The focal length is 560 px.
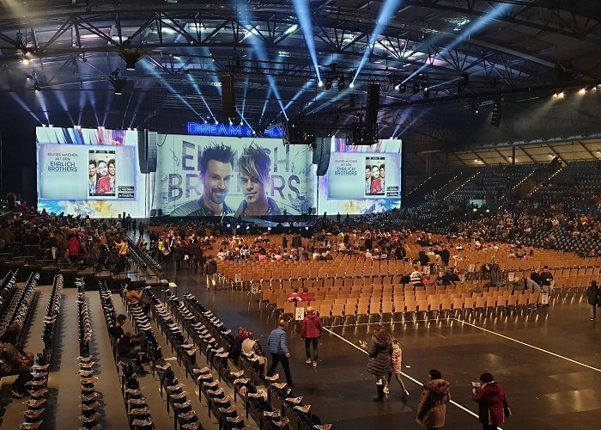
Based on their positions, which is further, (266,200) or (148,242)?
(266,200)

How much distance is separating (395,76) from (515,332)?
15.5 metres

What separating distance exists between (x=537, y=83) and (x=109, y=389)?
29.5 metres

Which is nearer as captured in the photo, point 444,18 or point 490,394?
point 490,394

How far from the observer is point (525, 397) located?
8.97 metres

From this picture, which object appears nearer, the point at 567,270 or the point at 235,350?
the point at 235,350

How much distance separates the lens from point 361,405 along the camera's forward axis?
8.62 meters

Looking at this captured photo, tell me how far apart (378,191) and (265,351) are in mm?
33513

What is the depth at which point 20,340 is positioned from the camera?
32.1ft

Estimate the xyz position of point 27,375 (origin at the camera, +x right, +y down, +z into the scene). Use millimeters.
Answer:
(-3884, 2275, 7887)

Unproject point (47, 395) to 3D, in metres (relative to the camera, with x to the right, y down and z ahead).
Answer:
(-3.63, 2.58, 7.96)

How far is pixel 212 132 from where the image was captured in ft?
126

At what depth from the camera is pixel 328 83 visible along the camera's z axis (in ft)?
78.9

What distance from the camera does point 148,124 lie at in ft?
120

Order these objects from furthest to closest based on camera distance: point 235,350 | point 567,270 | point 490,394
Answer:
point 567,270
point 235,350
point 490,394

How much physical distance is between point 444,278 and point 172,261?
13.0 meters

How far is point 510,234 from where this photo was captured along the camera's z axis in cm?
3209

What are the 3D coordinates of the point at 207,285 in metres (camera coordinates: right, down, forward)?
(-3.12, 2.35, 18.62)

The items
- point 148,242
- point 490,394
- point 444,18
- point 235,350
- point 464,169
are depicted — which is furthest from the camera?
point 464,169

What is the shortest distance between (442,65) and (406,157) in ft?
67.0

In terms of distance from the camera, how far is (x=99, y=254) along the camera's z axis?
18.4 metres

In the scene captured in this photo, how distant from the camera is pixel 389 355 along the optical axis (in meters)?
8.79

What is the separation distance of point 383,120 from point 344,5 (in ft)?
81.5
